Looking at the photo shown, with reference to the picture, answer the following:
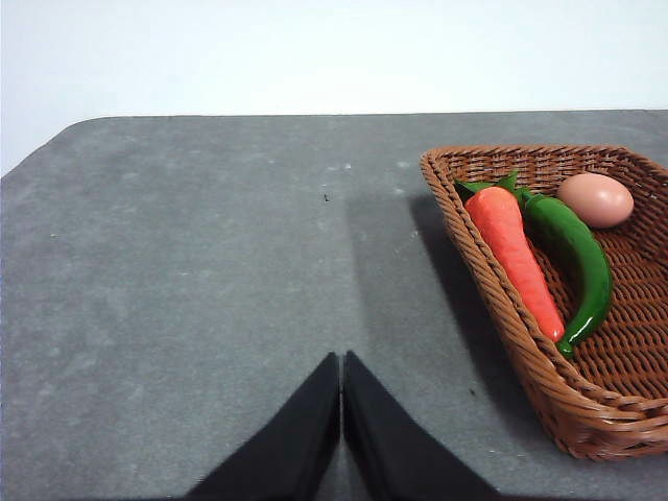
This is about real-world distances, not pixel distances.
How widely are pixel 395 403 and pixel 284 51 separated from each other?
66.8 centimetres

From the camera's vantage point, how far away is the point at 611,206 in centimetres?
38.5

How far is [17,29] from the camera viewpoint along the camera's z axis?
617mm

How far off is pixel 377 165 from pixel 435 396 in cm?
34.3

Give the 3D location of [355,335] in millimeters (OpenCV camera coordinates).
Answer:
(9, 55, 309)

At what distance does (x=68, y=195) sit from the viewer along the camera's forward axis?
0.48m

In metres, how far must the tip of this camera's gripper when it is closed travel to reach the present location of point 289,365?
0.17

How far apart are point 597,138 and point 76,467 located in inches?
26.84

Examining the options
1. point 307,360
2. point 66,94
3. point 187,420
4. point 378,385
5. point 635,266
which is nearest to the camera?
point 378,385

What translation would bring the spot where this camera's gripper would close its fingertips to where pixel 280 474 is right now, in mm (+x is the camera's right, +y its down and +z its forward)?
(-10, 4, -52)

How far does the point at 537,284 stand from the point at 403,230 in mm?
154

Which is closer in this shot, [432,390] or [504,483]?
[504,483]

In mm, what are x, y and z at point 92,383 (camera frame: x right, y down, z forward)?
(-143, 76, 273)

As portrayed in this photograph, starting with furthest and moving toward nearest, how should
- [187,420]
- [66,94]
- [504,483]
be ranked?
[66,94], [187,420], [504,483]

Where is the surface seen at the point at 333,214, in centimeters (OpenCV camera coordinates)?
(-0.8, -3.5, 45.2)

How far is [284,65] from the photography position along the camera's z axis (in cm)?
68.6

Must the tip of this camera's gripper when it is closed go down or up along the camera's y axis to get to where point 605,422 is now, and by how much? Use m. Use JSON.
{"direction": "down", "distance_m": 0.035}

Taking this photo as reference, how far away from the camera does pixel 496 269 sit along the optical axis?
26.3 cm

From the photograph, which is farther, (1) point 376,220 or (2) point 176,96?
(2) point 176,96

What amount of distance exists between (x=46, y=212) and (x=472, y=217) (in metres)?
0.39

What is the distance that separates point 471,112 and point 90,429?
68.4 centimetres

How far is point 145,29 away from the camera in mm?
639

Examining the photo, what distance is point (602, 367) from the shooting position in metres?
0.27

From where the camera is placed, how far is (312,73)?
0.70 metres

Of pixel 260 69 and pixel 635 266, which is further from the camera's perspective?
pixel 260 69

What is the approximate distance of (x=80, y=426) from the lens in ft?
0.81

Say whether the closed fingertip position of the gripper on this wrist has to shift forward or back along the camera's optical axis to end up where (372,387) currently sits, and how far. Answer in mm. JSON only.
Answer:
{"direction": "back", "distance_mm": 24}
